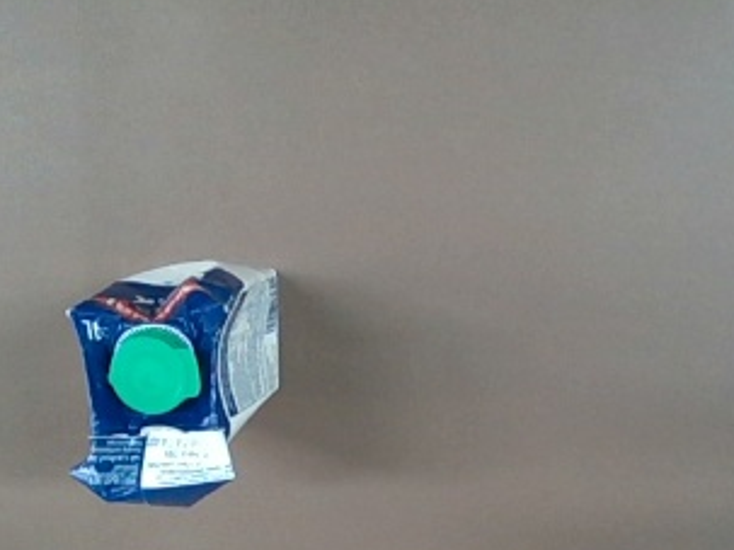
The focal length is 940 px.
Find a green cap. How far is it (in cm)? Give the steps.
Location: (156, 374)
Endpoints: (109, 383), (195, 354)
Span in the image = √((195 − 109)² + (383 − 354)²) = 91 px
Physical span ≈ 3.5 cm
Distance = focal length × physical span / span in the image = 940 × 3.5 / 91 = 36.2 cm
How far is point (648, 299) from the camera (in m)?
0.54
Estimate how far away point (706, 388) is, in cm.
54.9
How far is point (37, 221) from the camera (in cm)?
52.7
